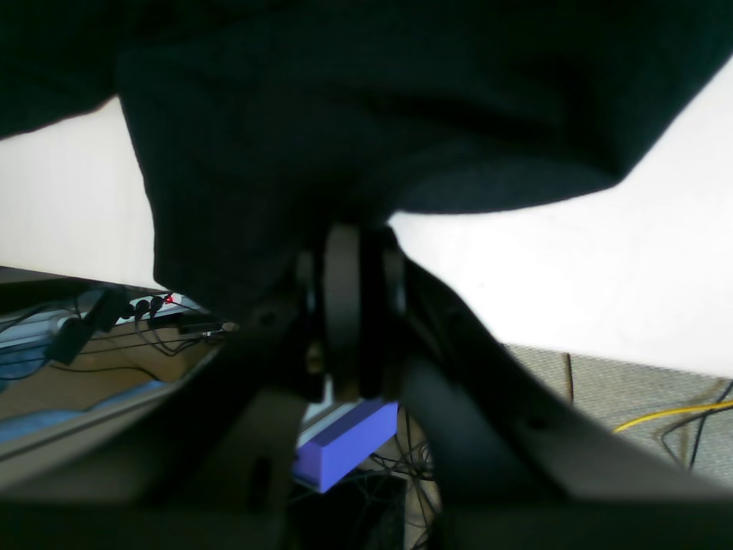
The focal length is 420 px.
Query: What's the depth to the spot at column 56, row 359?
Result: I'd say 96.1 centimeters.
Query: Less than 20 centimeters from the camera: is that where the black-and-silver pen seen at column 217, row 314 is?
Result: I can't see the black-and-silver pen here.
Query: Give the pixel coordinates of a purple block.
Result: column 346, row 447
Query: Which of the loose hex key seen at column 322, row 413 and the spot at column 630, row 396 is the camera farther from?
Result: I don't see any loose hex key in this image.
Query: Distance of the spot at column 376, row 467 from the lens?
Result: Maybe 107.7 centimeters.
